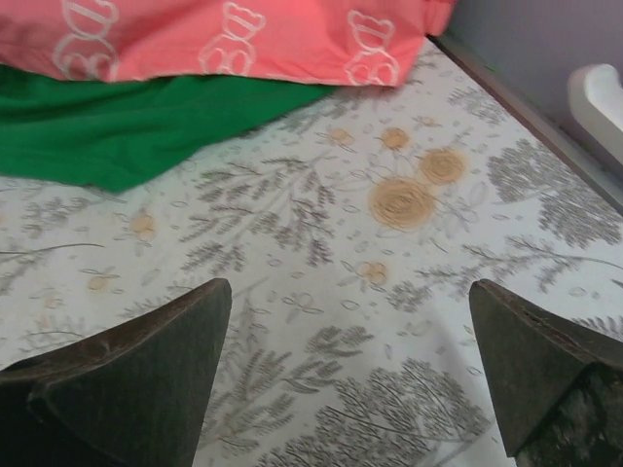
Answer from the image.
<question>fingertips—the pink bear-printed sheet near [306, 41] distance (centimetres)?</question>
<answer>Something like 23.2 cm.</answer>
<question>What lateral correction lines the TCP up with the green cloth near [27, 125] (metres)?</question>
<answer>Best guess: 0.200 m left.</answer>
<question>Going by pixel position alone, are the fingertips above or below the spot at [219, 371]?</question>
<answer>In the picture, the fingertips are above the spot at [219, 371].</answer>
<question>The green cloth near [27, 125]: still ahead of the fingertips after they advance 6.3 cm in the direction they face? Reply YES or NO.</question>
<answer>YES.</answer>
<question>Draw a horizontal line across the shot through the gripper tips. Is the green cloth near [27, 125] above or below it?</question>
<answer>The green cloth near [27, 125] appears above the gripper tips in the shot.</answer>
